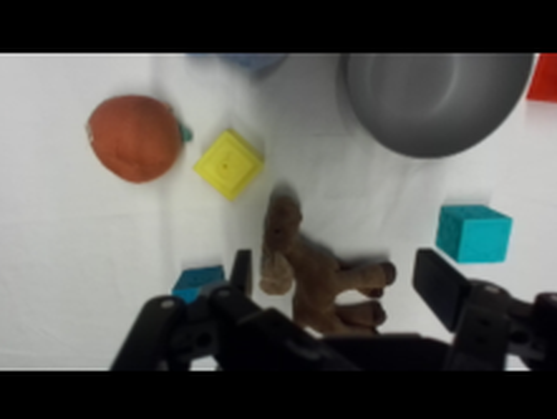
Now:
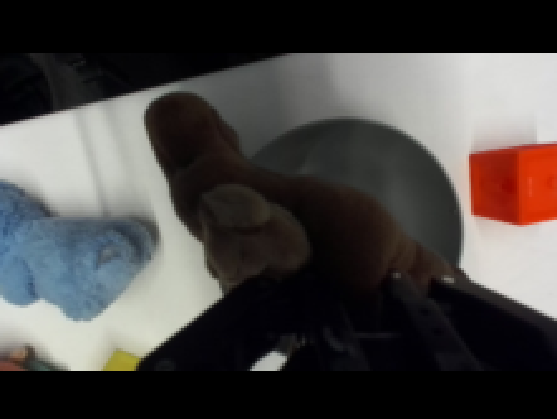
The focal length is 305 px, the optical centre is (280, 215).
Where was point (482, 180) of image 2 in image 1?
[541, 68]
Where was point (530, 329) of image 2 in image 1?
on the gripper
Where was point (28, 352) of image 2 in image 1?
[170, 109]
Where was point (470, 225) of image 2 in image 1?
[515, 108]
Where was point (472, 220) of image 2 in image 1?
[519, 104]
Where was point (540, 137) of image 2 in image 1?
out of view
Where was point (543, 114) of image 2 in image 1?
out of view
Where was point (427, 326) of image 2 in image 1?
on the gripper
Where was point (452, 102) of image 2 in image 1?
out of view
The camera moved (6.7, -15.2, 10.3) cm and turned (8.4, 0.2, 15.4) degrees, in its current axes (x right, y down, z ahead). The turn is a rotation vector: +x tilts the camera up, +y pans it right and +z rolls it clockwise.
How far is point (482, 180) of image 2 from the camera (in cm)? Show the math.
In image 1: (541, 68)
Lens distortion: small
Corrected for the turn = (541, 68) rotated by (-8.4, -0.2, -15.4) degrees = (482, 62)
Disparity in y = 62 - 180 = -118 px
Pixels from centre = 62 - 215 = -153 px
Depth = (focal length * move down - pixels from centre * move ahead) / disparity = (305 * (-15.2) - (-153) * 10.3) / (-118) = (-4636 - (-1575.9)) / (-118) = -3060.1 / (-118) = 25.9 cm
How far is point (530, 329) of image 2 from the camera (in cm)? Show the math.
In image 1: it moves with the camera, so can't triangulate
Depth: about 9.0 cm
